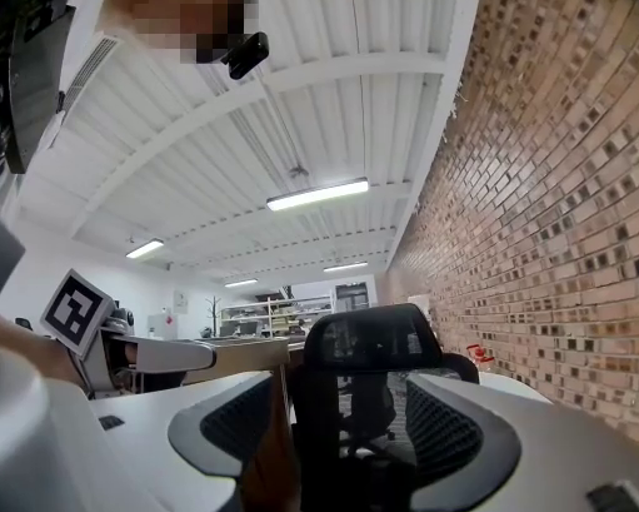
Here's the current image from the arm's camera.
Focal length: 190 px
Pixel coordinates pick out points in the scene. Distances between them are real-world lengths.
Distance (the spot at (392, 225), the spot at (293, 240)): 2.24 meters
the spot at (392, 225) depth from viewpoint: 3.94 meters
the spot at (397, 242) depth value: 3.83 meters
